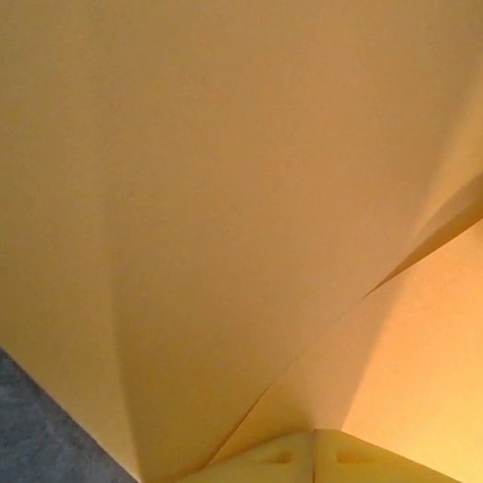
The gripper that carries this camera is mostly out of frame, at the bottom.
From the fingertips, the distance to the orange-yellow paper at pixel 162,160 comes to 6 centimeters.
